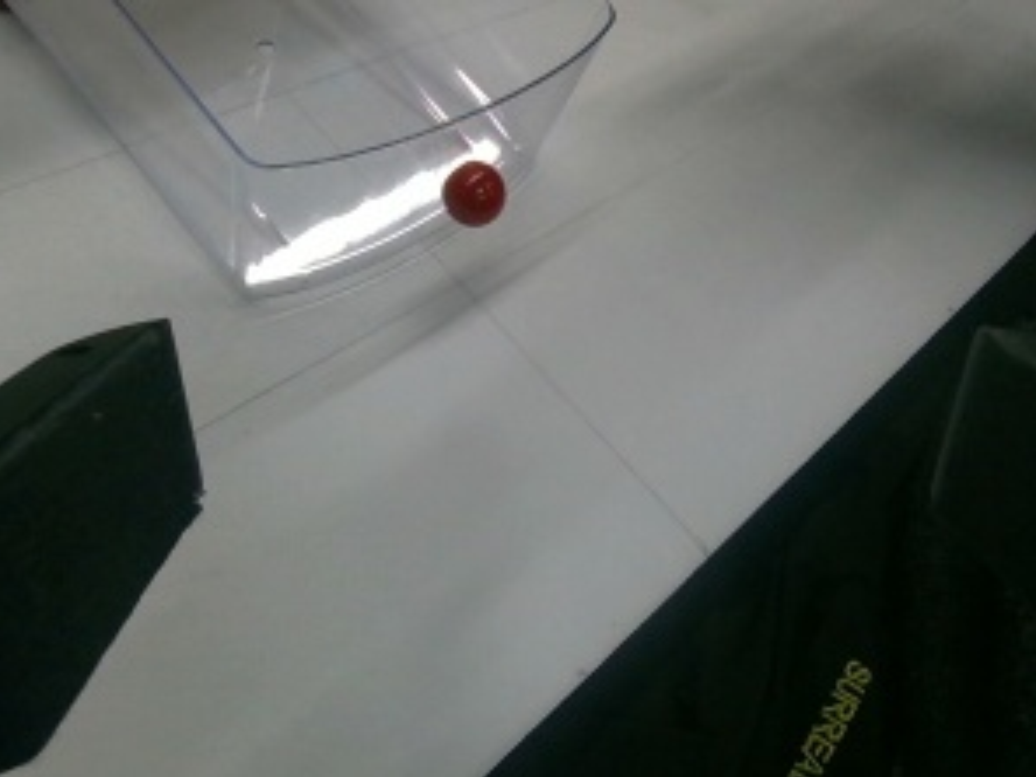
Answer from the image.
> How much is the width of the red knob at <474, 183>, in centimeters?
Roughly 1.6 cm.
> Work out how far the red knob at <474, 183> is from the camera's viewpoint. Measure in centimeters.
Roughly 20.0 cm.
